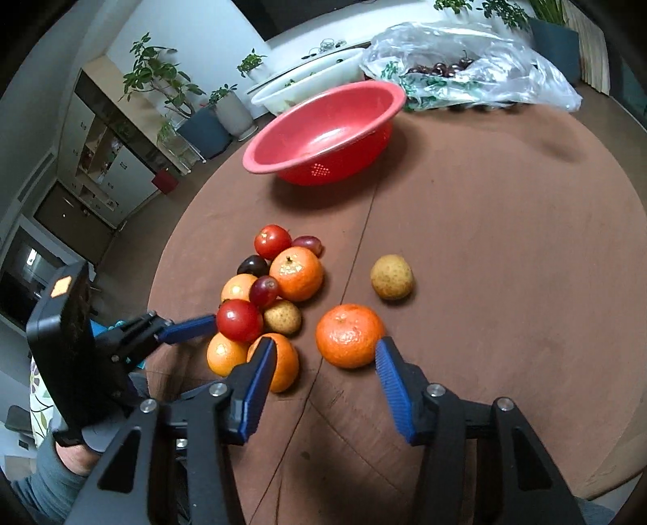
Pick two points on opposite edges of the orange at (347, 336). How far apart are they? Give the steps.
True size ≈ 3.6 cm
Edges: (334, 365), (362, 306)
Apparent size = √((362 - 334)² + (365 - 306)²) = 65 px
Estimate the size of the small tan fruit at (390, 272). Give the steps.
True size ≈ 2.6 cm
Edges: (387, 254), (396, 299)
Apparent size = √((396 - 387)² + (299 - 254)²) = 46 px
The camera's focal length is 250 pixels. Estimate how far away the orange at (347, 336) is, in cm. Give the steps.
Depth = focal length × true size / apparent size = 250 × 3.6 / 65 = 13.8 cm
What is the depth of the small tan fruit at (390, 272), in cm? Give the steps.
Depth = focal length × true size / apparent size = 250 × 2.6 / 46 = 14.1 cm
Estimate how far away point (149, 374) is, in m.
0.241
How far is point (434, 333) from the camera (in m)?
0.134
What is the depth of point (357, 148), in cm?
18.3
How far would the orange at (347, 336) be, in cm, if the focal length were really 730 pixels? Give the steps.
Depth = focal length × true size / apparent size = 730 × 3.6 / 65 = 40.4 cm
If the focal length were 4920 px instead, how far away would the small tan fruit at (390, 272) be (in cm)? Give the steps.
Depth = focal length × true size / apparent size = 4920 × 2.6 / 46 = 278.1 cm
